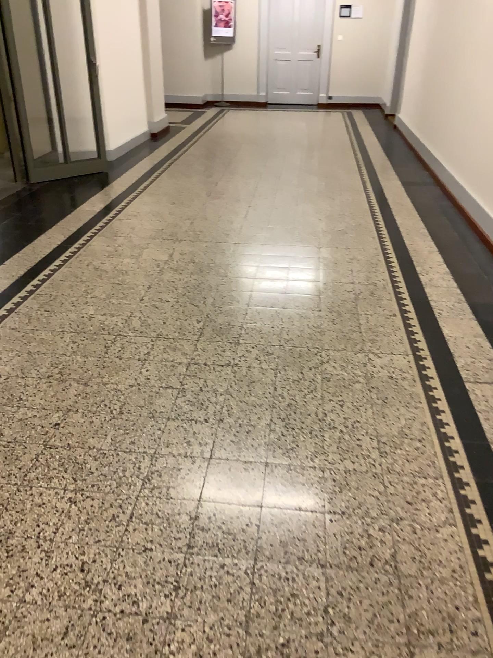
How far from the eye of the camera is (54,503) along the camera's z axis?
5.71 feet

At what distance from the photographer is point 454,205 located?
15.0 feet

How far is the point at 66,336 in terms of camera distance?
2695 millimetres

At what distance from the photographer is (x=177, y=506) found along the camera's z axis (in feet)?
5.70

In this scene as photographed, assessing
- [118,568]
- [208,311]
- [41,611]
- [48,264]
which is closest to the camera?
[41,611]

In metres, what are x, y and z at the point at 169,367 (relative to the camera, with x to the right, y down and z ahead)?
(-0.34, 0.20, 2.45)

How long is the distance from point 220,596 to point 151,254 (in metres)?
2.55

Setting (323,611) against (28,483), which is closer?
(323,611)

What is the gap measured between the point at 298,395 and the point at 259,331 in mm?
553

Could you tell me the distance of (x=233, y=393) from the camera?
229 cm

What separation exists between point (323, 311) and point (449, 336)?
2.13 feet

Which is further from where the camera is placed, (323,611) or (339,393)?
(339,393)

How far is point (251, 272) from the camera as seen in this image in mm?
3393

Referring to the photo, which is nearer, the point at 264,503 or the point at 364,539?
the point at 364,539

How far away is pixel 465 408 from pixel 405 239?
2.00 metres

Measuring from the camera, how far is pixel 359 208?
15.1ft

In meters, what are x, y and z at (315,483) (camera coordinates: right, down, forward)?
(0.24, 0.54, 1.83)

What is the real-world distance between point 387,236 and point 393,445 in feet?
7.59

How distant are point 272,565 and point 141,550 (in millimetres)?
382

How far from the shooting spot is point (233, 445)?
2006 mm

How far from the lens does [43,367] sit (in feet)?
8.03

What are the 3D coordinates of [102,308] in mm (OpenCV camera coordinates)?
(-774, -73, 2967)

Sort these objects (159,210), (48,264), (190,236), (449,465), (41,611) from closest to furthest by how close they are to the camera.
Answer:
(41,611), (449,465), (48,264), (190,236), (159,210)
